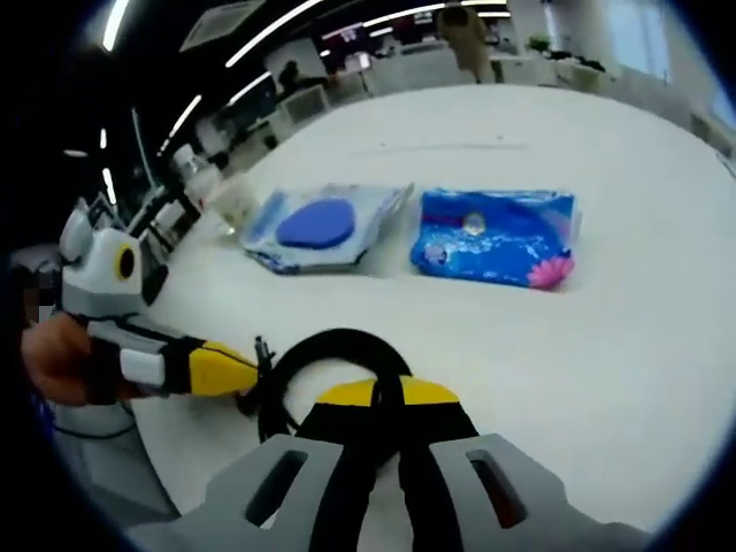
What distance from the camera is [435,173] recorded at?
27.2 centimetres

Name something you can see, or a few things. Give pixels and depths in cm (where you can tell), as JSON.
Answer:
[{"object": "wipes pack", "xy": [322, 224], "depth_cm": 24.9}, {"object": "blue tissue pack", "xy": [495, 236], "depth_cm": 17.2}, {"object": "cable", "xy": [334, 338]}, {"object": "clear water bottle", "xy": [196, 167]}]

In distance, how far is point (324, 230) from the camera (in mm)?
241

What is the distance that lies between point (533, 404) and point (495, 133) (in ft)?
1.20

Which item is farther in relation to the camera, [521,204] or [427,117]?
[427,117]

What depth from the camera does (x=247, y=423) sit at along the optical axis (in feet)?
0.45

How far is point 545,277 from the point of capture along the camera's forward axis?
0.452 ft

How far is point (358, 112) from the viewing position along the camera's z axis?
70.0cm

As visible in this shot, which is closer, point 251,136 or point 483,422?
point 483,422

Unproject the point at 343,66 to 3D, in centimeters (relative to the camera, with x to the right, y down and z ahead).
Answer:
(-51.9, -291.5, 255.6)

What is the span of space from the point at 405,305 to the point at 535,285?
9.3 cm

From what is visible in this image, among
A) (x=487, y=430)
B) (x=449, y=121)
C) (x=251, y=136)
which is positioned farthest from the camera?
(x=251, y=136)

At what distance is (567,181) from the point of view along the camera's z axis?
194 mm

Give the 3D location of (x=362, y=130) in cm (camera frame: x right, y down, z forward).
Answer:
(-3.8, -32.1, 49.6)

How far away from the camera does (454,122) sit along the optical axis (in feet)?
1.24

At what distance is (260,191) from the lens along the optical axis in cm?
44.9

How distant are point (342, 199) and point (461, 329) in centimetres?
19.7

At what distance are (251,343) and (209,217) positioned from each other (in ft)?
1.56
